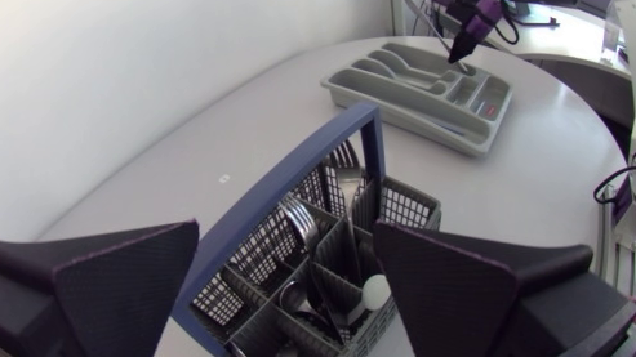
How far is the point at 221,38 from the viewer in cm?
66.5

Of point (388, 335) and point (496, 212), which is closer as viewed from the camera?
point (388, 335)

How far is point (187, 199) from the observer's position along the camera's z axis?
47.5 cm

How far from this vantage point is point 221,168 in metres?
0.523

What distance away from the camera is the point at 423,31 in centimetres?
138.9

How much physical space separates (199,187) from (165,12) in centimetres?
41.7

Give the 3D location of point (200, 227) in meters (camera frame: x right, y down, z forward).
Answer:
(-0.181, 0.079, 0.426)

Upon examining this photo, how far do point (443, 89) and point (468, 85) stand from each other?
3.04 inches

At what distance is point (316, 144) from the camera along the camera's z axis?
18.5cm

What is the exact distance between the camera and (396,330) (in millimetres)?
286

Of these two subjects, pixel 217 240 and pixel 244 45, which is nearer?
pixel 217 240

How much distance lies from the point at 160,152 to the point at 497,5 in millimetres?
770

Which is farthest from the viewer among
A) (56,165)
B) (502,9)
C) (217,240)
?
(56,165)

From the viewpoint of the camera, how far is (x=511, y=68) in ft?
2.121

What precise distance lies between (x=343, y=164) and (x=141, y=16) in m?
0.571

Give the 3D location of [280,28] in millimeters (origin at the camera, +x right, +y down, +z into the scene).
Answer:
(-106, -454, 802)

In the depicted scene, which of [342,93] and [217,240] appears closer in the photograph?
[217,240]

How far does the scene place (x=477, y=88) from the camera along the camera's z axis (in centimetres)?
52.0

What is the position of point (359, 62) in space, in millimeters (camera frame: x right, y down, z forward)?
(100, -266, 636)

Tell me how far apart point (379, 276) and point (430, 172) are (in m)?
0.286

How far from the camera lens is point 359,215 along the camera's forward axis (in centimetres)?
29.1

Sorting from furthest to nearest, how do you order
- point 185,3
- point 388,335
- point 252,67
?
1. point 252,67
2. point 185,3
3. point 388,335

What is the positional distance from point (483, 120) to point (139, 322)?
0.540 meters
